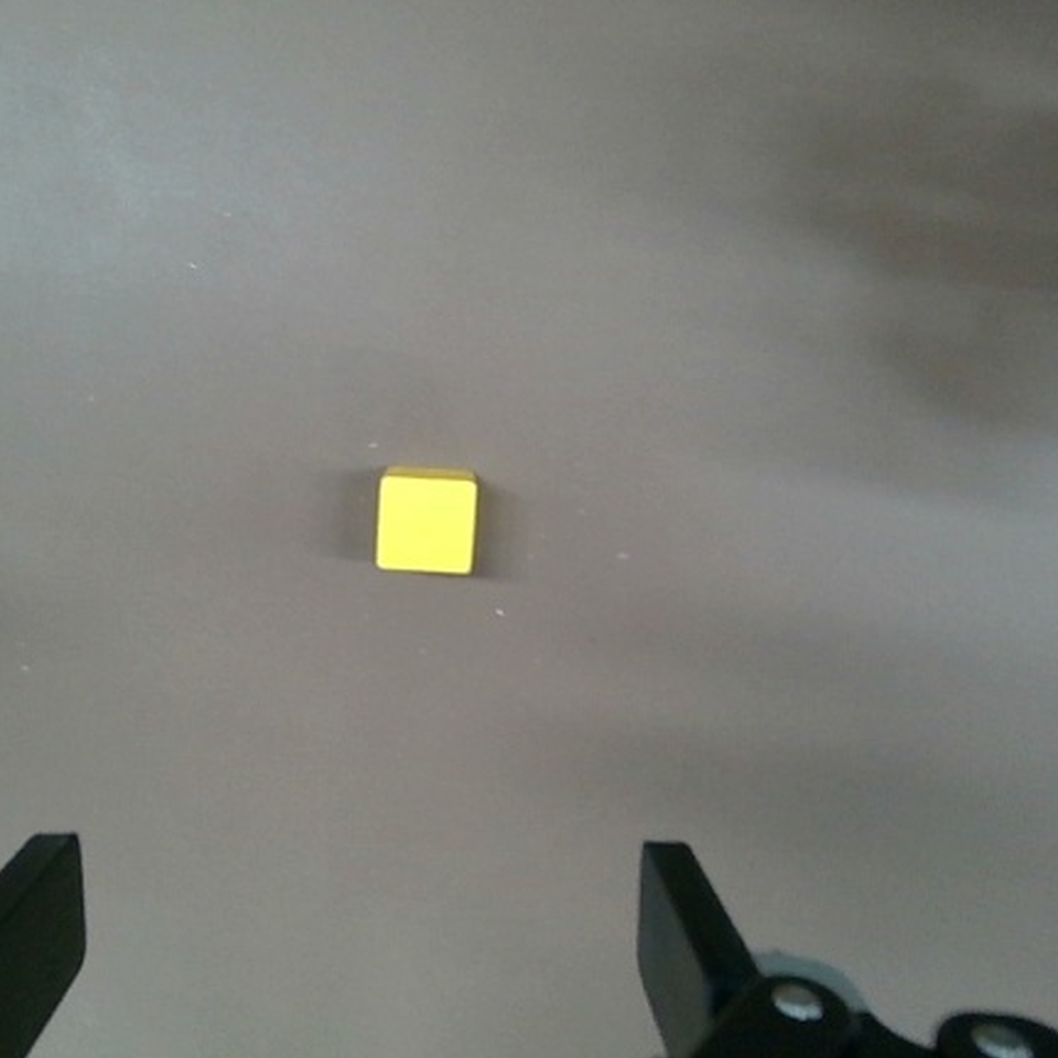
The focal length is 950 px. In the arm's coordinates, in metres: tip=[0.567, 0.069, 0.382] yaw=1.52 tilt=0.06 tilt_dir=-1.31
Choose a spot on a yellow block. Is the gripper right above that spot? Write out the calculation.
Yellow block: at (423, 504)
Where the gripper would land: (446, 544)
Offset right in the image ≈ -0.012 m
Offset up in the image ≈ 0.021 m
Image right, in the arm's axes = (cos(yaw), sin(yaw)) = (cos(1.52), sin(1.52)) = (0.051, 0.999)
Image up, in the arm's axes = (-sin(yaw), cos(yaw)) = (-0.999, 0.051)
Move = offset right * image right + offset up * image up = -0.012 * (0.051, 0.999) + 0.021 * (-0.999, 0.051) = (-0.022, -0.011) m
New position = tip + move = (0.567, 0.069) + (-0.022, -0.011) = (0.545, 0.058) m
Distance to move = sqrt((-0.022)^2 + (-0.011)^2) = 0.025 m
Lined up (within 0.02 m)? 0.025 >= 0.02, so no
